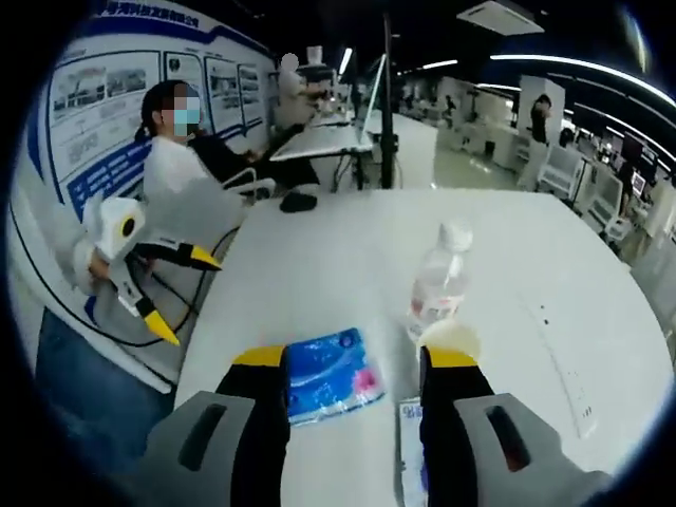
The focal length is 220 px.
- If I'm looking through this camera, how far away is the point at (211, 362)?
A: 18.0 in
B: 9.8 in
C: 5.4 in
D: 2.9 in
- B
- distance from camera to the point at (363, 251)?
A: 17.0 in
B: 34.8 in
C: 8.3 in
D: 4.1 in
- A
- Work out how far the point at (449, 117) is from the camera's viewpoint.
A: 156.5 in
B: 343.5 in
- A
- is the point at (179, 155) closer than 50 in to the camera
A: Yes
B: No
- A
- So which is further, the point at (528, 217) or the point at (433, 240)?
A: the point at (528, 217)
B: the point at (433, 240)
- A
